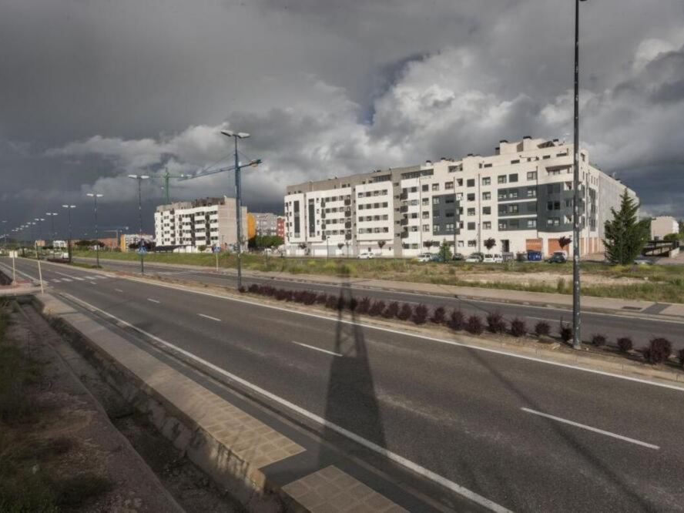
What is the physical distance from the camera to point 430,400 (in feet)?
27.5

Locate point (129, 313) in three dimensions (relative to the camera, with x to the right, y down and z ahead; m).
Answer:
(-9.89, 2.65, 20.37)

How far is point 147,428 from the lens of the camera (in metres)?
7.68

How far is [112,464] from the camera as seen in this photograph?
5694 mm

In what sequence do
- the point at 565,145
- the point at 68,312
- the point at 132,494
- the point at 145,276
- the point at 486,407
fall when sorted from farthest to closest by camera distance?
1. the point at 565,145
2. the point at 145,276
3. the point at 68,312
4. the point at 486,407
5. the point at 132,494

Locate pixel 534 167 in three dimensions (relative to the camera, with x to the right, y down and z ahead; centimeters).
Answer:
(3341, -1544, 7724)

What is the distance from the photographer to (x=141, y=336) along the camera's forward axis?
1486 centimetres

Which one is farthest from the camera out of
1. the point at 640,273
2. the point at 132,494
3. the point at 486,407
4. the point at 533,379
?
the point at 640,273

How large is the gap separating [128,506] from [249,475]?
1417 mm

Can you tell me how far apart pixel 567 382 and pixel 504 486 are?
4868 millimetres

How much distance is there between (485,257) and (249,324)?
59.8 metres

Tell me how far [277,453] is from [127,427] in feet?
11.0

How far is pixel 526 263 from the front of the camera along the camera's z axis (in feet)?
161

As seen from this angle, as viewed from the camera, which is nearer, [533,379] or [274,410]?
[274,410]

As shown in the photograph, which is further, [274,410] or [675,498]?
[274,410]

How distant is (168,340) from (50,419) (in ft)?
23.5

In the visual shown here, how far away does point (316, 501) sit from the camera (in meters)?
4.87

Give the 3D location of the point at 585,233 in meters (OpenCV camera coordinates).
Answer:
(43.74, -4.18, 79.84)

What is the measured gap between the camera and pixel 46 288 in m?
33.9

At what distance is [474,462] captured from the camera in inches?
236

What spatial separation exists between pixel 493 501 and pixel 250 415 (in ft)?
13.4

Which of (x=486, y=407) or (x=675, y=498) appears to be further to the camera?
(x=486, y=407)

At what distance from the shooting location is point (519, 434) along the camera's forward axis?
685 centimetres
